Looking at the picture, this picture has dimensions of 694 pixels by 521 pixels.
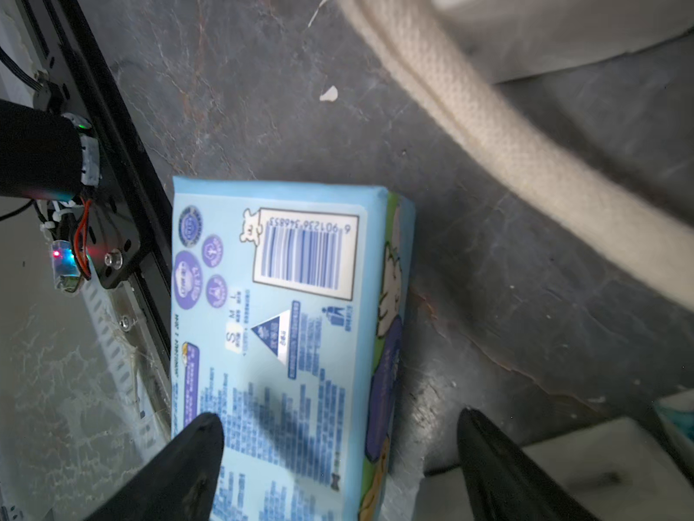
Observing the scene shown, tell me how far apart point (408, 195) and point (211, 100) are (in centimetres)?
14.4

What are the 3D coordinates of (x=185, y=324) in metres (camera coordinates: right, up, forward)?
(-0.066, -0.024, 0.117)

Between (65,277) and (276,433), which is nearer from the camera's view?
(276,433)

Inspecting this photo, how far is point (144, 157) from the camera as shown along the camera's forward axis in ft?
0.72

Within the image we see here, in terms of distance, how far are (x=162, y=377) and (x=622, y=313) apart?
0.27 metres

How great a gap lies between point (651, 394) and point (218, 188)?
171 millimetres

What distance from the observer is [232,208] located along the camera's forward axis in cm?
10.5

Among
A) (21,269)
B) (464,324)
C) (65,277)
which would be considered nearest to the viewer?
(464,324)

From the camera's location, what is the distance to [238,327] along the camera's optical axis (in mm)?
106

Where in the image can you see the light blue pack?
(292,292)

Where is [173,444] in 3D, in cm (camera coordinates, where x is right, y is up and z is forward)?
(-4.6, -4.5, 7.6)

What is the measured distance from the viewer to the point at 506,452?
74 millimetres

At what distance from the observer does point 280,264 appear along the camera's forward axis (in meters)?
0.10

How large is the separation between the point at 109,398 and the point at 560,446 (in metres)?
0.33

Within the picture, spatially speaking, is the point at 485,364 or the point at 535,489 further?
the point at 485,364

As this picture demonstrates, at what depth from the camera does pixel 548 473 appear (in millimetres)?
112

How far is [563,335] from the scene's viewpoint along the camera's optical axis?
11.7 cm

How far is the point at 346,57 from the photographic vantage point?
0.481ft
